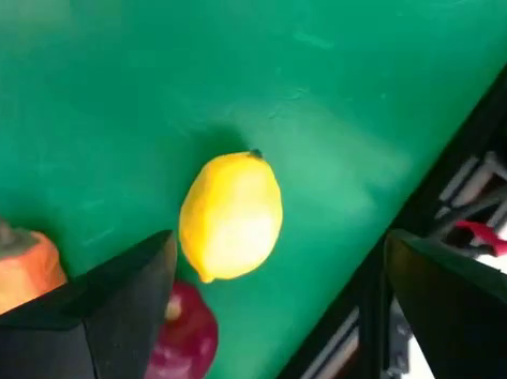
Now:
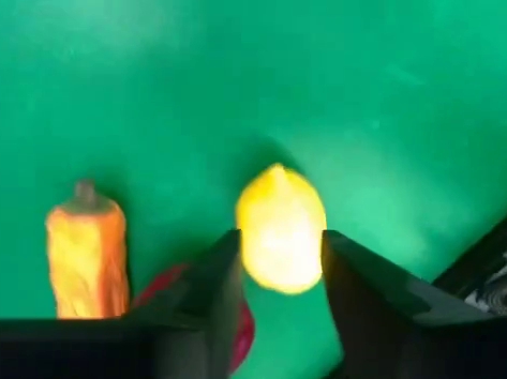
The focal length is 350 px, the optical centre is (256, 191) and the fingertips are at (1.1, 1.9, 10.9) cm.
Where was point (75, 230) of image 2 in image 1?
out of view
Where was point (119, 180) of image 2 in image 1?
[39, 206]
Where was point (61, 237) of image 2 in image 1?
out of view
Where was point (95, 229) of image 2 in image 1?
[20, 269]
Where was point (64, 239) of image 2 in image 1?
out of view
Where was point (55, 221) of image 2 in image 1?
out of view
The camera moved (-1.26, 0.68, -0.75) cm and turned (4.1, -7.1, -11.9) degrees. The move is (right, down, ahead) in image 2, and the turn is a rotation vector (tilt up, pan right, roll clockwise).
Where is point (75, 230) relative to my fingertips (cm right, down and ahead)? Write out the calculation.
In image 1: out of view, so can't triangulate
Depth by eye ≈ 16.9 cm
Right of the camera = (x − centre x) × depth / focal length = (75 − 256) × 16.9 / 350 = -8.7 cm
Down from the camera = (y − centre y) × depth / focal length = (230 − 191) × 16.9 / 350 = 1.9 cm
Offset = (right, down, depth) − fingertips = (-8.7, 1.9, 16.9) − (1.1, 1.9, 10.9) = (-9.8, 0.0, 6.0) cm
Between the fingers? no
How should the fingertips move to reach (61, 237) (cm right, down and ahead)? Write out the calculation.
In image 1: out of view, so can't triangulate
Depth by eye ≈ 16.9 cm
Right of the camera = (x − centre x) × depth / focal length = (61 − 256) × 16.9 / 350 = -9.4 cm
Down from the camera = (y − centre y) × depth / focal length = (237 − 191) × 16.9 / 350 = 2.2 cm
Offset = (right, down, depth) − fingertips = (-9.4, 2.2, 16.9) − (1.1, 1.9, 10.9) = (-10.5, 0.3, 6.0) cm
Between the fingers? no
